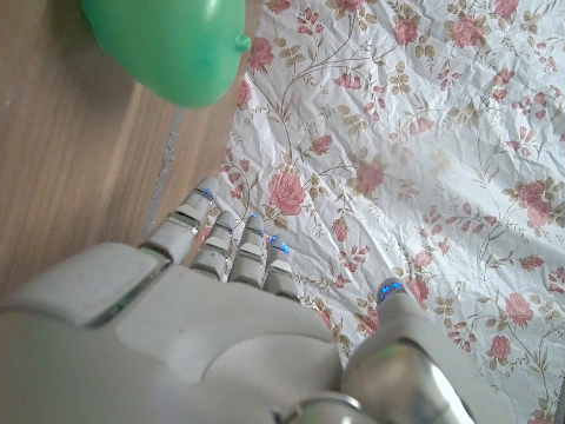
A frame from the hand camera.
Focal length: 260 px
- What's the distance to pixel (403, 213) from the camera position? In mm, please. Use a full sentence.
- From the look of it, pixel (403, 213) is 560 mm from the camera.
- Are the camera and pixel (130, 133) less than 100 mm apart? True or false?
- false
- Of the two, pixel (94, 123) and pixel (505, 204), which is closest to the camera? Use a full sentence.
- In the depth comparison of pixel (94, 123) and pixel (505, 204), the closer one is pixel (94, 123).
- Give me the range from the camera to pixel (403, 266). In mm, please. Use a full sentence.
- Looking through the camera, pixel (403, 266) is about 545 mm away.
